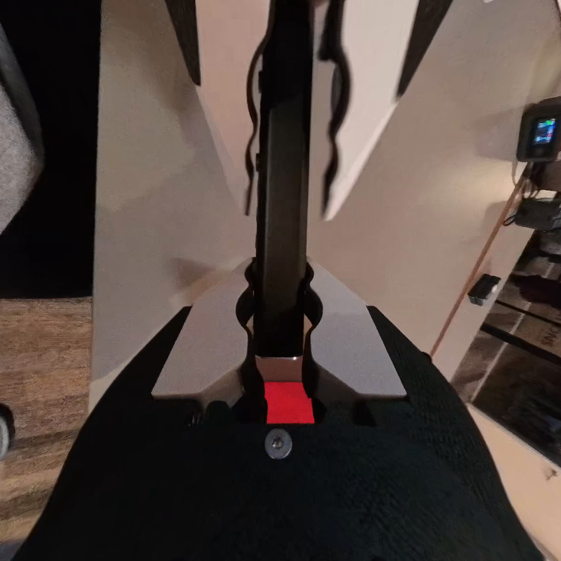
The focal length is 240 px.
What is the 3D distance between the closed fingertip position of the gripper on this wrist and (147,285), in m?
0.13

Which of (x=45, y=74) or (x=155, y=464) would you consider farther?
(x=45, y=74)

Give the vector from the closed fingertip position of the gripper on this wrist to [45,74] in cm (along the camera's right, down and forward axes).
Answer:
(-22.0, -17.8, 6.7)

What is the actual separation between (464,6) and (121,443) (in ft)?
1.41

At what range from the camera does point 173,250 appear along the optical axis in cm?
20.3

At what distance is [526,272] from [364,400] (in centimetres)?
287.3

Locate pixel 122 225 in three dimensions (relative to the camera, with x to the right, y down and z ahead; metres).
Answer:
(-0.121, -0.042, 0.180)

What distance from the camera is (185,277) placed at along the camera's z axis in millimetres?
215

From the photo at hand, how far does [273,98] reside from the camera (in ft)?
0.34

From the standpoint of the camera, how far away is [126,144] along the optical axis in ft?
0.54

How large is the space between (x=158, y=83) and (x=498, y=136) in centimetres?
44.2

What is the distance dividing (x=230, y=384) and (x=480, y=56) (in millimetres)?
430

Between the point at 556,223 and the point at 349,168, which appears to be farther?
the point at 556,223

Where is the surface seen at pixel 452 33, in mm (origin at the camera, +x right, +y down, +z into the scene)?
(179, -257, 245)

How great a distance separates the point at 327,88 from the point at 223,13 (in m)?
0.17

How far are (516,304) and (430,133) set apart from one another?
351.6 centimetres

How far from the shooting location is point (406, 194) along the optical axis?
30.1cm

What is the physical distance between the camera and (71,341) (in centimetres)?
82.5

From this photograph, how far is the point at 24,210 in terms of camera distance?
23.8cm

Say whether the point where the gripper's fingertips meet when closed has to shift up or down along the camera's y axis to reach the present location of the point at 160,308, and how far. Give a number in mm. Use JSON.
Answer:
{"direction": "down", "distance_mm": 39}

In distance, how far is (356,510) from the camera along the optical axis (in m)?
0.04

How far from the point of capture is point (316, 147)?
0.23 meters

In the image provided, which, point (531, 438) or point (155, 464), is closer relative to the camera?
point (155, 464)

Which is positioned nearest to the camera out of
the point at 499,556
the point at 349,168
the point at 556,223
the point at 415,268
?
the point at 499,556

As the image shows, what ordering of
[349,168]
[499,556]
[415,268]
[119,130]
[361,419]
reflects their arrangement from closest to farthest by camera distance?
[499,556], [361,419], [349,168], [119,130], [415,268]

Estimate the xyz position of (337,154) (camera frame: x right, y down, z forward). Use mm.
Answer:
(27, -61, 114)

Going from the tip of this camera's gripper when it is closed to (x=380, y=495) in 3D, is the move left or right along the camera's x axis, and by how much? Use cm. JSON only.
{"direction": "right", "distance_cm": 1.8}
